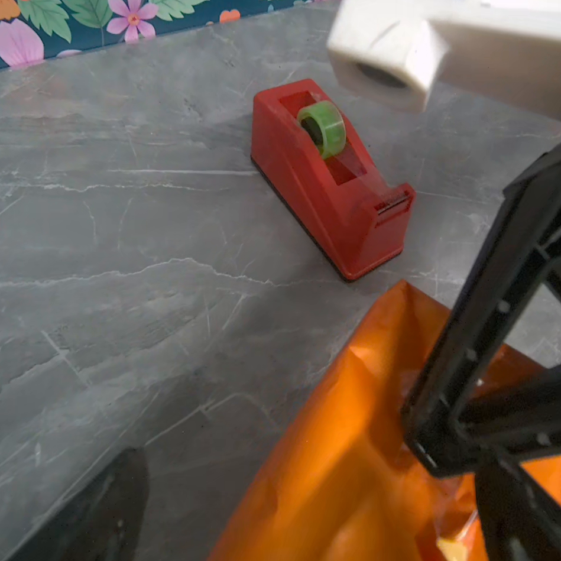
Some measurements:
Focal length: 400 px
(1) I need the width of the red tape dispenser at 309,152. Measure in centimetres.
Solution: Around 7.5 cm, I'd say.
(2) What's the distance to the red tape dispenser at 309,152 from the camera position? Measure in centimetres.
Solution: Estimated at 29.4 cm.
